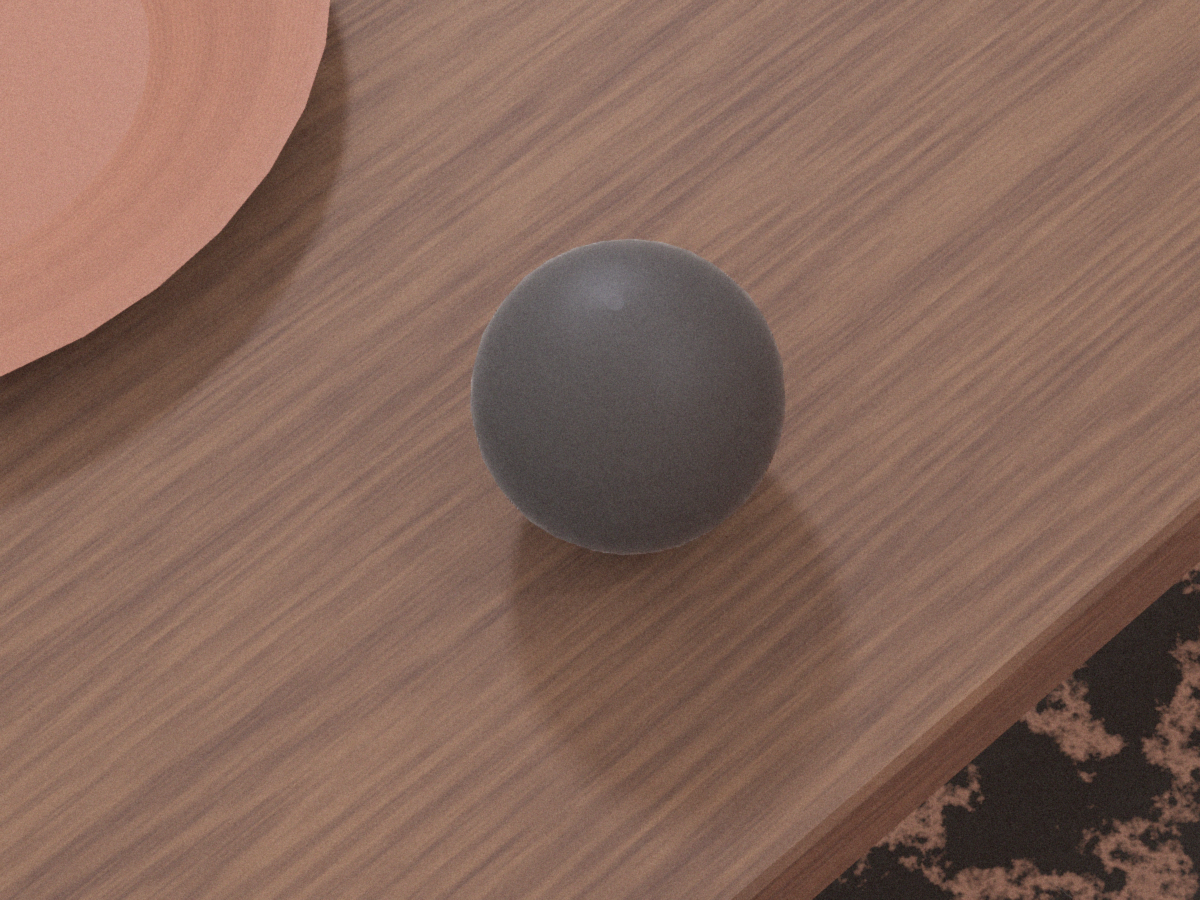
Verify: the ball at column 628, row 396 has smaller depth from the camera than the spot at pixel column 202, row 66. yes
From where this photo was taken, how far away is the spot at pixel column 94, row 95? Give it in centimeters. 65.7 centimetres
Between the ball at column 628, row 396 and the spot at pixel column 202, row 66, what's the distance? Give it in centimeters. 18.5 centimetres
Can you tell how far the spot at pixel column 769, row 80 is from the camera? Give it in centimeters. 64.6 centimetres
What is the distance between the camera and the spot at pixel column 218, row 82? Give it in centimeters. 64.5 centimetres
Measure how much further back the spot at pixel column 36, row 31 is relative to the spot at pixel column 667, row 491. Give it in centimeters. 13.8 centimetres
